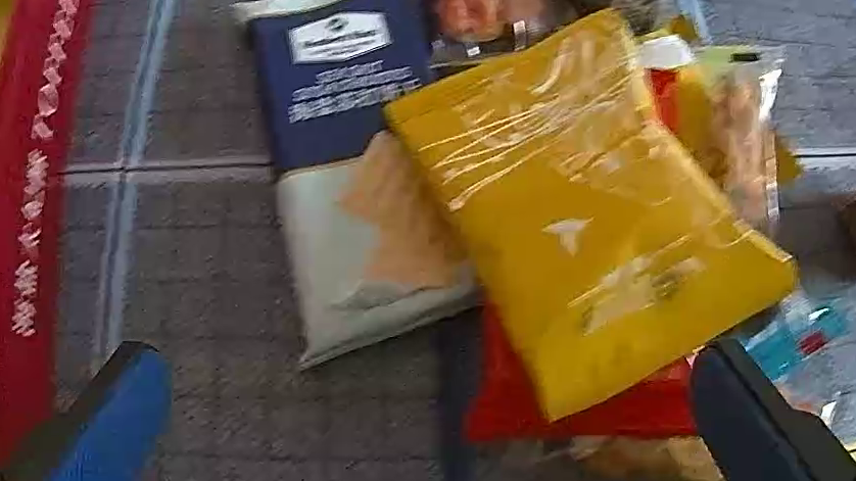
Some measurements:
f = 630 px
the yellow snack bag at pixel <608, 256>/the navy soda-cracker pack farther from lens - the navy soda-cracker pack
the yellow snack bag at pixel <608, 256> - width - 0.059 metres
